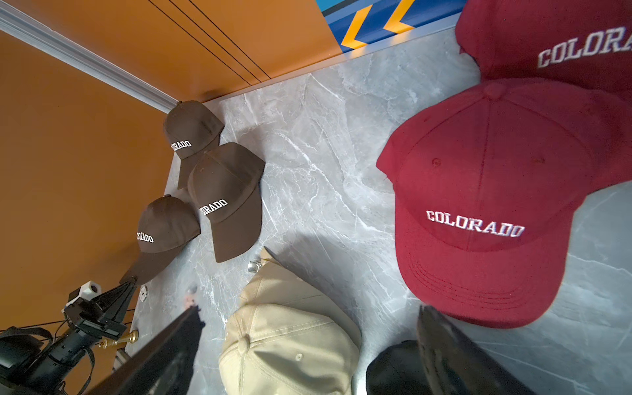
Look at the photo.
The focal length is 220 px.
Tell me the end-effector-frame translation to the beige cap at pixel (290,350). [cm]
Left 2.2 cm, then down 17.3 cm, then forward 8.8 cm.
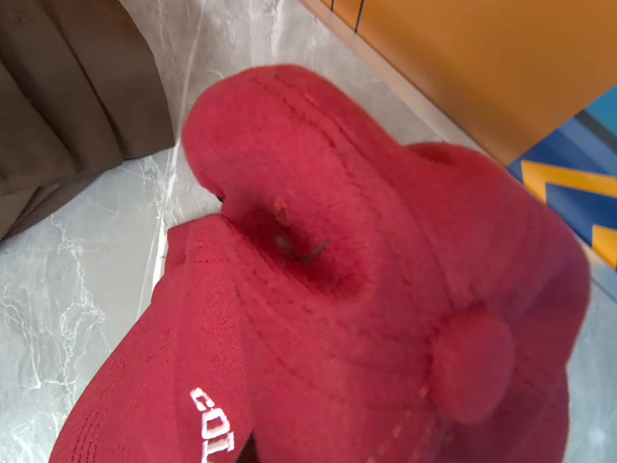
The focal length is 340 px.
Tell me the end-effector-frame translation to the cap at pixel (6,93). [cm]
Left 17.3 cm, then up 6.6 cm, then forward 13.0 cm.
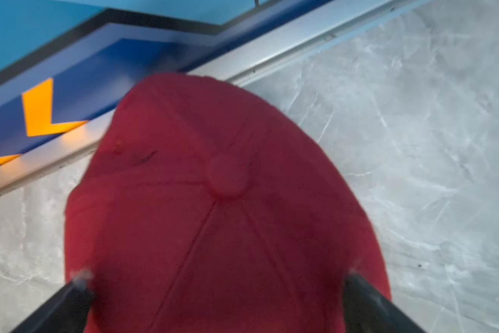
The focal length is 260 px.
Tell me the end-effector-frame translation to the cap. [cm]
Right 0.1 cm, then up 1.9 cm, then forward 0.7 cm.
